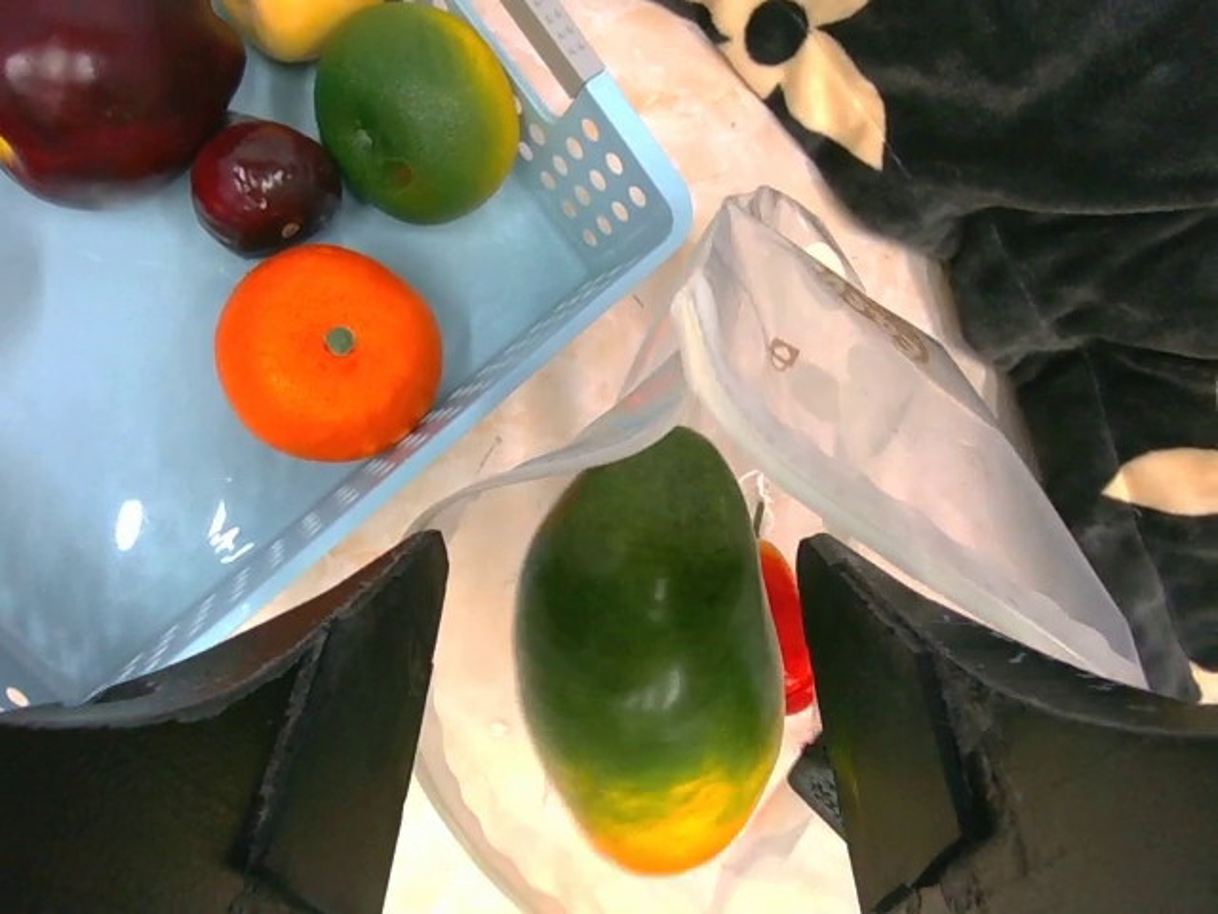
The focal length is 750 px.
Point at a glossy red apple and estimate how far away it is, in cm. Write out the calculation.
Pixel: (263, 181)
Edge pixels: (228, 247), (298, 131)
Size in the image = √((298 - 228)² + (247 - 131)²) = 135 px
Physical size ≈ 4.8 cm
Depth = focal length × physical size / size in the image = 750 × 4.8 / 135 = 26.7 cm
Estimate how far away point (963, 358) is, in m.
0.439
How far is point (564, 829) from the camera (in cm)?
33.6
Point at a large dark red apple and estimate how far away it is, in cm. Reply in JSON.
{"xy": [117, 86], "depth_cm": 22.1}
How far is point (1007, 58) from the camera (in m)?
0.319
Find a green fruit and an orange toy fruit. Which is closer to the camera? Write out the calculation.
Green fruit: pixel (649, 665), depth ≈ 13.6 cm
Orange toy fruit: pixel (328, 343), depth ≈ 24.8 cm
Comparison: 13.6 < 24.8
Closer to the camera: green fruit
